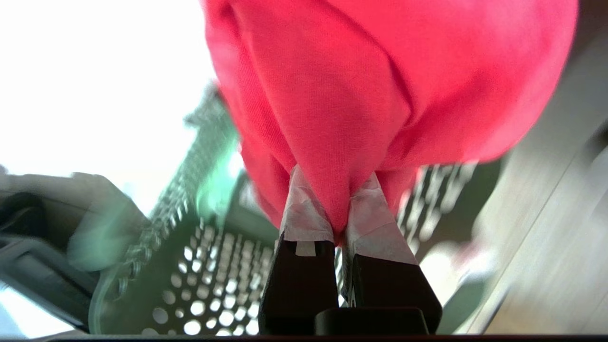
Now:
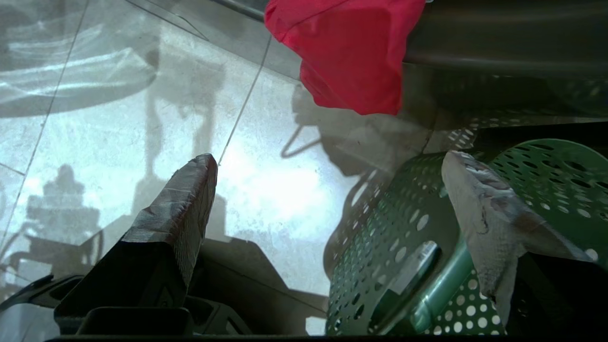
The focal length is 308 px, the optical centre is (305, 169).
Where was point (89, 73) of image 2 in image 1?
out of view
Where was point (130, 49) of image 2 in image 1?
out of view
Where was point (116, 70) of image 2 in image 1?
out of view
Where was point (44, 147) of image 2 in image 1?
out of view
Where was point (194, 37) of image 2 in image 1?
out of view
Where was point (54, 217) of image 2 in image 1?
out of view
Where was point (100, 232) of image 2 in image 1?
out of view
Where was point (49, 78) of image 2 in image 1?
out of view
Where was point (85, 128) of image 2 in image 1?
out of view
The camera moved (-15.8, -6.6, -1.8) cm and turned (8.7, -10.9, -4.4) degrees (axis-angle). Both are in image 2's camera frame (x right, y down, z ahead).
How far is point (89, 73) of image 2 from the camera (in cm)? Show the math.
In image 1: out of view, so can't triangulate
Depth by eye ~ 56.8 cm
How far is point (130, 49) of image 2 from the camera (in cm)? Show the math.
In image 1: out of view, so can't triangulate
Depth by eye ~ 56.1 cm
